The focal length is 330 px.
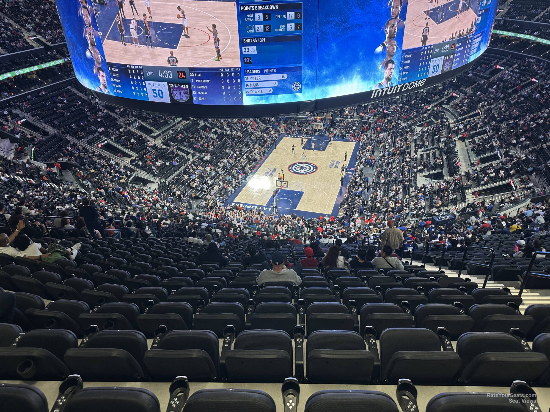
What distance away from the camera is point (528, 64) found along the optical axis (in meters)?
35.2

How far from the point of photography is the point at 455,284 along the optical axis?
6398mm

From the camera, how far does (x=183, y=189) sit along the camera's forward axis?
29.5 m

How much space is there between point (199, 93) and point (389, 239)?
9407 millimetres

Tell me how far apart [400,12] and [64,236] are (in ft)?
50.0

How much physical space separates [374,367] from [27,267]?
6756 mm

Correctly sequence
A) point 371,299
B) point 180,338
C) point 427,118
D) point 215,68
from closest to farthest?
point 180,338 < point 371,299 < point 215,68 < point 427,118

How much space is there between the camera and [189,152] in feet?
111

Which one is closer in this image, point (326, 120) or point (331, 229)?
point (331, 229)

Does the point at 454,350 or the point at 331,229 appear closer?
the point at 454,350

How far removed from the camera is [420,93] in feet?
139

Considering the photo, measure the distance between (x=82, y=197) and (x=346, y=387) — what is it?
870 inches

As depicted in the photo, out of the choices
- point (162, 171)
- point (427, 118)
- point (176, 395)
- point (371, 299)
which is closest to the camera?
point (176, 395)

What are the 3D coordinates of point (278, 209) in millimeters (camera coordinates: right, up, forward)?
(275, -295, 29016)

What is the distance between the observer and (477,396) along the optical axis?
217 centimetres

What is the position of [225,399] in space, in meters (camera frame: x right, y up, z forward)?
(-0.33, -1.29, 2.17)

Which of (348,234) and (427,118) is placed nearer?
(348,234)

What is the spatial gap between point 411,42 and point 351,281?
39.4 ft

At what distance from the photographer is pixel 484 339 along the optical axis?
3.20 meters

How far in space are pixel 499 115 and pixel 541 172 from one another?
12.2 meters

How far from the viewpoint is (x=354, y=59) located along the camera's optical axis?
13.4 metres

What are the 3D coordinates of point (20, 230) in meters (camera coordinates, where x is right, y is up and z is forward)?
(-6.78, -0.64, 8.69)

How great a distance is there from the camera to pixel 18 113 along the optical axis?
29141 millimetres
